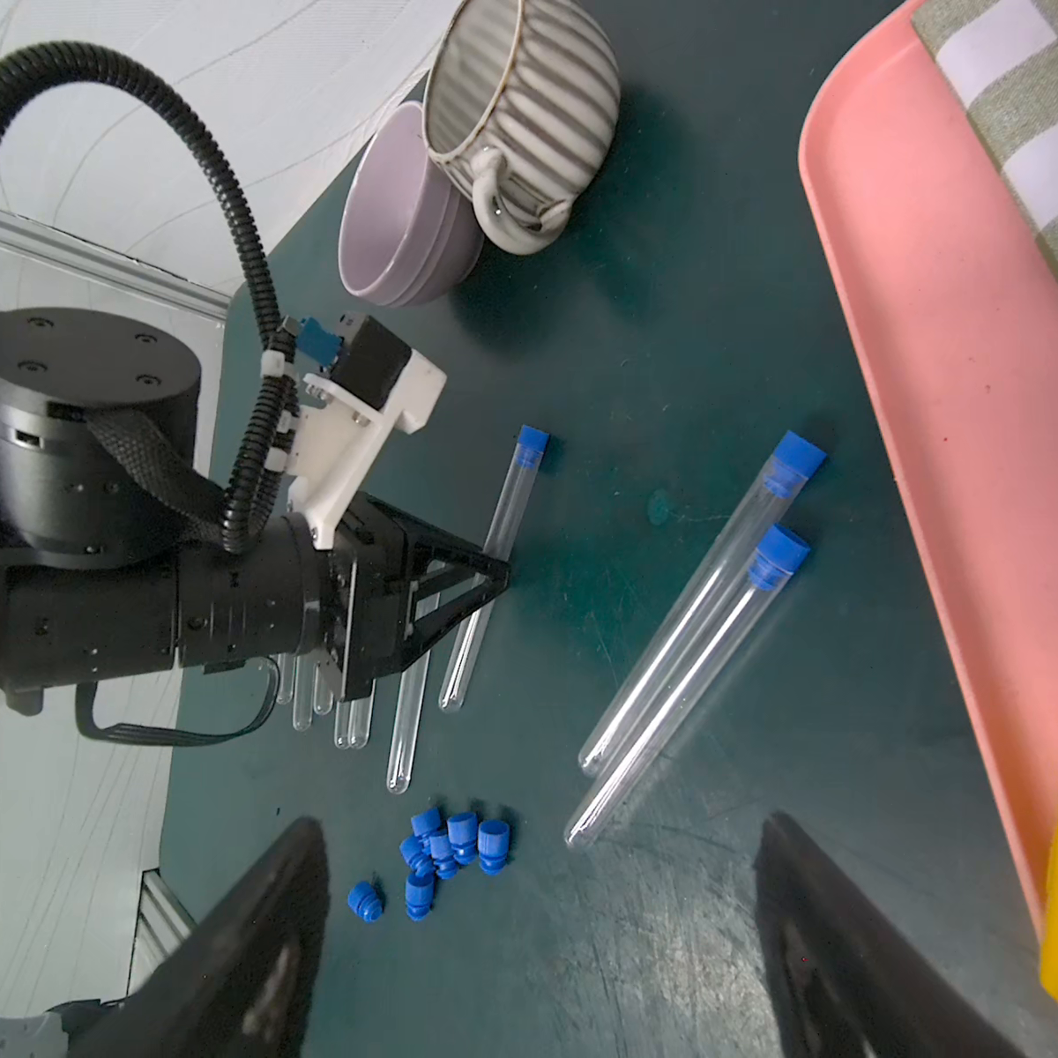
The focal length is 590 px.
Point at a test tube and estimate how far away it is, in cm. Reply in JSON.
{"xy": [795, 457], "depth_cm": 21.9}
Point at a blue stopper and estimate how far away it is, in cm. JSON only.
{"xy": [366, 901], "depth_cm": 37.1}
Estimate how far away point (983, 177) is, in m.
0.194
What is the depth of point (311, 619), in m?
0.249
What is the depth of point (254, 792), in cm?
54.0
